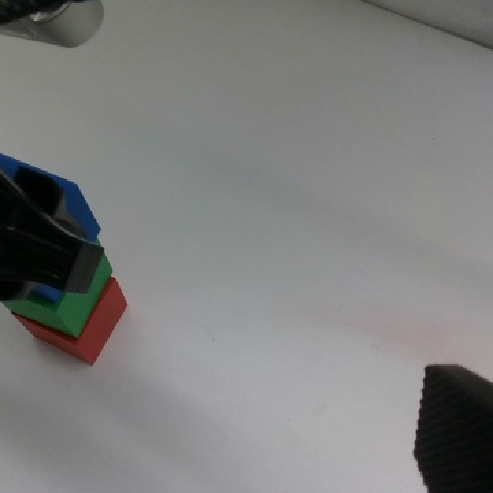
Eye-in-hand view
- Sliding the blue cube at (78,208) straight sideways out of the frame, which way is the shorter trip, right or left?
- Left.
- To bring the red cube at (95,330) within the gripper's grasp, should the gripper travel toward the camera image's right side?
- No.
